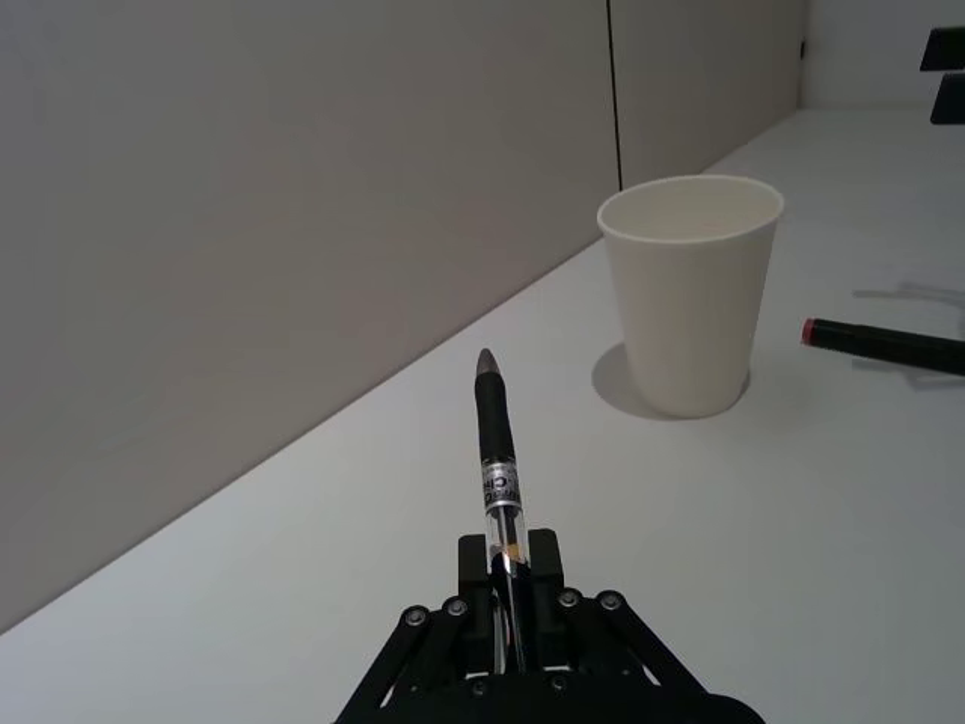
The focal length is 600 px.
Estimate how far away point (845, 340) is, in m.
0.34
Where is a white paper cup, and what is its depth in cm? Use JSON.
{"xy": [694, 290], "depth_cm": 27.0}
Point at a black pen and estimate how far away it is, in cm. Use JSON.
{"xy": [496, 453], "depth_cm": 17.8}
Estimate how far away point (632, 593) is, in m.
0.23
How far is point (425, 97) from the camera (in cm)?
37.7
